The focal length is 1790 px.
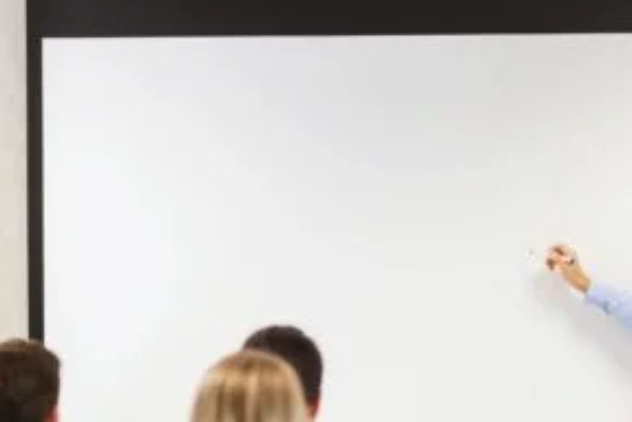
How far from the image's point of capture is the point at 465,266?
6.06 m

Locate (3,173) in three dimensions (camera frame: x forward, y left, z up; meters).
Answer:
(6.21, 1.06, 0.13)

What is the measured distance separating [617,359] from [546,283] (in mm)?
352

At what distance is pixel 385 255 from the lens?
608cm

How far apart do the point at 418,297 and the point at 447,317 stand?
0.12 m

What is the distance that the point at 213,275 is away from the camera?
6093mm

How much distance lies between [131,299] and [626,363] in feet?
5.56

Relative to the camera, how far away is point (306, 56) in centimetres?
613

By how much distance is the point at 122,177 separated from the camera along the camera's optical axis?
613cm

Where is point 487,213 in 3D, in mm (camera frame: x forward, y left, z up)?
(6067, -581, -7)

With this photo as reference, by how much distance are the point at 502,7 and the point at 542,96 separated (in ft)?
1.10

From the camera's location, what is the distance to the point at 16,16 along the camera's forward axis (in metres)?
6.25

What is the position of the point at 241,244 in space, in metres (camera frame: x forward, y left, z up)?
(6.09, 0.25, -0.11)

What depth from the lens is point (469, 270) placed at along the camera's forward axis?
606cm

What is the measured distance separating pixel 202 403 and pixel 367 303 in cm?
319

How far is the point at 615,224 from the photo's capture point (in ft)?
19.8

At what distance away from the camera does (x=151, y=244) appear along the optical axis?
611 centimetres

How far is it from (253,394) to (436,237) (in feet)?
10.7
